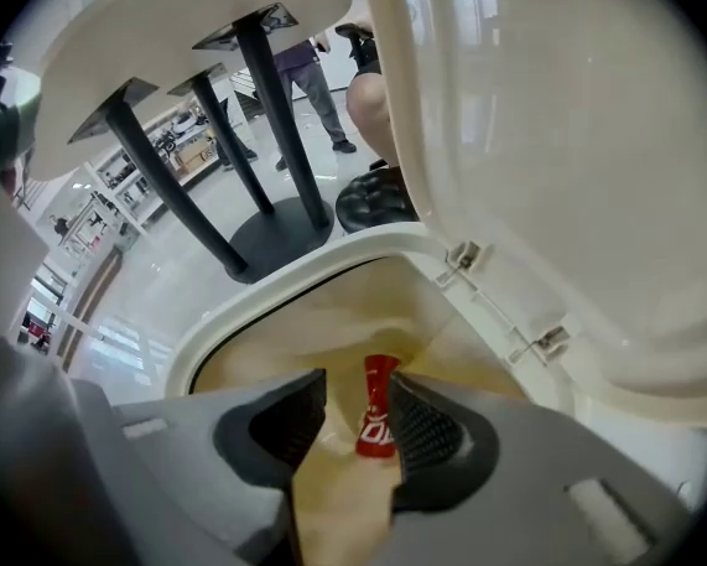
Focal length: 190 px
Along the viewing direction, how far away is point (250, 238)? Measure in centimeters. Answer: Depth: 83.2 cm.
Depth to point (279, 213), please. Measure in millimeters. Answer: Approximately 893 mm.
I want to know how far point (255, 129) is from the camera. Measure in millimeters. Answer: That's 2041 mm.
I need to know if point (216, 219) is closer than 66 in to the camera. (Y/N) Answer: Y
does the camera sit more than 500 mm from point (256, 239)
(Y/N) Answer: Y
